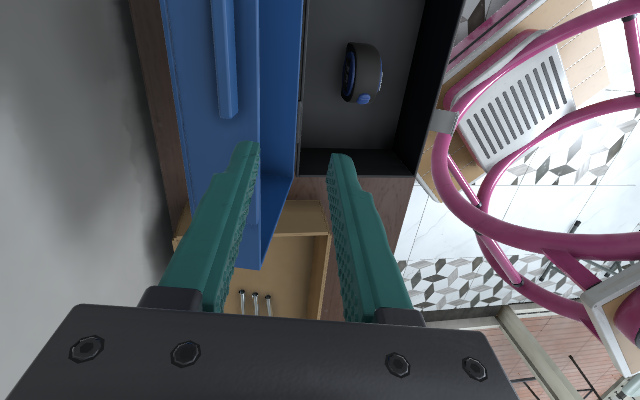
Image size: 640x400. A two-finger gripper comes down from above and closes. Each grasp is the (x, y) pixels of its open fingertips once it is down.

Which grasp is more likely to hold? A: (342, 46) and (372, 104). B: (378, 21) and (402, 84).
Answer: A

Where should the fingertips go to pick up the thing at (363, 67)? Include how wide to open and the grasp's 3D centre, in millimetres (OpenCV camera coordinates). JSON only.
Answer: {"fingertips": [[351, 38], [369, 107]], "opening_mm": 90, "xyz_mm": [53, -162, 414]}

